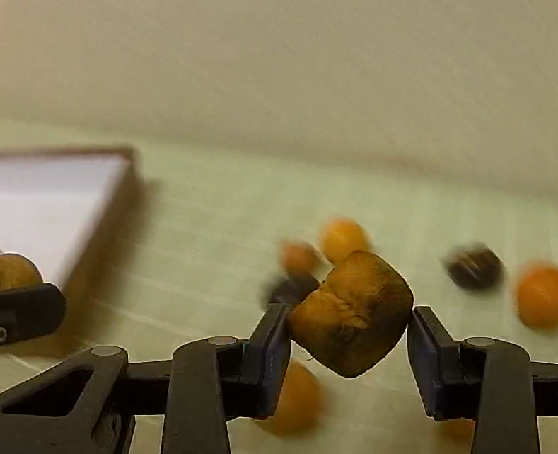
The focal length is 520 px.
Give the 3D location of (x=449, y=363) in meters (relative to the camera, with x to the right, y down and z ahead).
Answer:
(0.033, 0.027, 0.098)

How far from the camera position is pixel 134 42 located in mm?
548

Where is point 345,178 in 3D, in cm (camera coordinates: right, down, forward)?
(6.2, -4.5, 48.8)

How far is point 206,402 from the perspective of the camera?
0.255 feet

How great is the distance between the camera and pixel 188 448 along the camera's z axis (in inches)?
2.61

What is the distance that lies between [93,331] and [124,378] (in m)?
0.254

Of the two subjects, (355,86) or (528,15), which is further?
(355,86)

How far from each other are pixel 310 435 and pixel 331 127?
330mm

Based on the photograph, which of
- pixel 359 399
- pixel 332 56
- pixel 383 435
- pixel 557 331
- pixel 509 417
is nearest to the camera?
pixel 509 417

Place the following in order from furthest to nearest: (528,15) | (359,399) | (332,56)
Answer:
(332,56) → (528,15) → (359,399)

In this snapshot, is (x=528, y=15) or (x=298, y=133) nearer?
(x=528, y=15)

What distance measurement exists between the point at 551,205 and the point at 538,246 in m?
0.074

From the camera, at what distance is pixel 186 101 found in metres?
0.562

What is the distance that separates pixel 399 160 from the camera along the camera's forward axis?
1.651 ft

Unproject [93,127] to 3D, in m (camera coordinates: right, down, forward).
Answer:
(-0.235, -0.119, 0.628)

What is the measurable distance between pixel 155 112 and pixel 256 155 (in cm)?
14.2

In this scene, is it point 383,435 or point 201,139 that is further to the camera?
point 201,139

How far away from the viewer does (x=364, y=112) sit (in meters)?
0.493

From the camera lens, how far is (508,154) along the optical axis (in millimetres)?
459

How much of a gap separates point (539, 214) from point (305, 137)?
241 mm

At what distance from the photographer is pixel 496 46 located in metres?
0.415

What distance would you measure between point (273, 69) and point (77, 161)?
0.209 metres

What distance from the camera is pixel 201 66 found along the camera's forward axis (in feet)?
1.749
